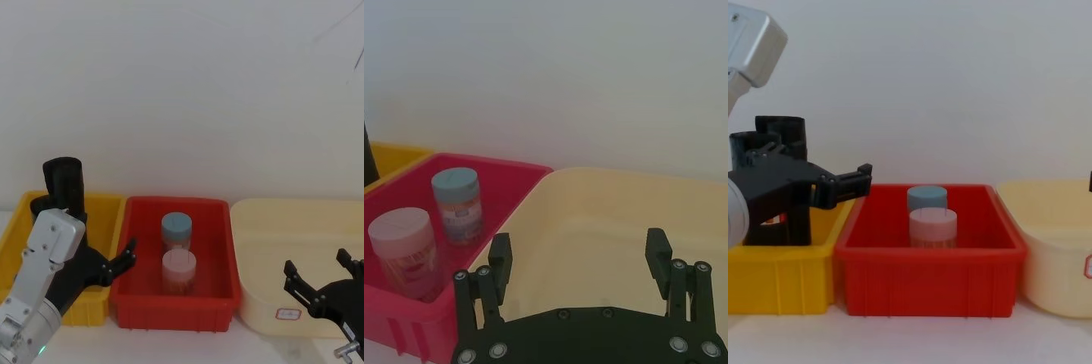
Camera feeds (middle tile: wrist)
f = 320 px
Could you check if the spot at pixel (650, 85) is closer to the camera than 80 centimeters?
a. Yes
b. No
a
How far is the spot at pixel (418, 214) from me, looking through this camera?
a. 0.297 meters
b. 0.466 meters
a
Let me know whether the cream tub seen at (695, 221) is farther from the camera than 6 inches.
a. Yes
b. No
a
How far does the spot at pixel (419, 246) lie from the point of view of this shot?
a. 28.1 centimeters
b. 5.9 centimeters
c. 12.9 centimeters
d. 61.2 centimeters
a
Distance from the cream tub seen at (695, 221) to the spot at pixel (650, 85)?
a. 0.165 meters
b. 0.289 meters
a
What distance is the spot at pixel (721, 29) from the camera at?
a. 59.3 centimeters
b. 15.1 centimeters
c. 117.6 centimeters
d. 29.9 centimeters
d
